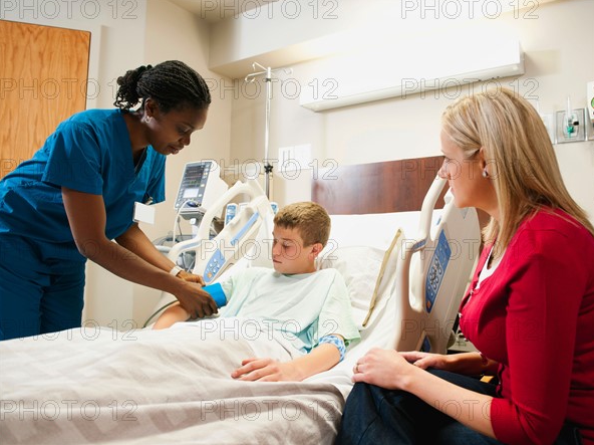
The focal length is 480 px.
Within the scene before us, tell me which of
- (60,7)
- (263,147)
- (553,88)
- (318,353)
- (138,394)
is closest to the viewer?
(138,394)

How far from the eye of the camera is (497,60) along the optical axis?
2765 millimetres

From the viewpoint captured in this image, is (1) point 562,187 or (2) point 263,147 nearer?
(1) point 562,187

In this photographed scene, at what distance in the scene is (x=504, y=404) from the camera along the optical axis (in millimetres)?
823

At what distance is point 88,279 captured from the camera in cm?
321

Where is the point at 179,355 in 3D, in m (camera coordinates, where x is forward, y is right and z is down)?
(1.02, -0.25, 0.28)

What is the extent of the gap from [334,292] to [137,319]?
2.21 m

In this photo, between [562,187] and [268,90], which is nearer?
[562,187]

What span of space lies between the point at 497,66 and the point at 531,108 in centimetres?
203

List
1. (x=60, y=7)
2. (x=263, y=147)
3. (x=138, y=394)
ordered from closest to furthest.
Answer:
(x=138, y=394) → (x=60, y=7) → (x=263, y=147)

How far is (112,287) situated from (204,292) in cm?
189

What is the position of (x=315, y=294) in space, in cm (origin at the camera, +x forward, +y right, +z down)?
(159, 6, 24)

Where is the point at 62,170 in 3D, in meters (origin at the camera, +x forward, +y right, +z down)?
(1.36, -0.66, -0.15)

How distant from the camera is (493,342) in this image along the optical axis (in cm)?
90

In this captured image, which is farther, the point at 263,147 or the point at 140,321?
the point at 263,147

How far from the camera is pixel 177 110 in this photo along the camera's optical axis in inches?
57.9

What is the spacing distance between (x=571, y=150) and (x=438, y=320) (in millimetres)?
1586

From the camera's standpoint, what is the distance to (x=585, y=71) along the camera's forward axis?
266 cm

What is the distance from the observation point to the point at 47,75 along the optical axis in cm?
309

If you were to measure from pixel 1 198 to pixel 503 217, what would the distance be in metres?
1.41

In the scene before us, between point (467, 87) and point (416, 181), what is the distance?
677 mm

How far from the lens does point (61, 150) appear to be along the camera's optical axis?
1.38 metres

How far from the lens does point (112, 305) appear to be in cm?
326
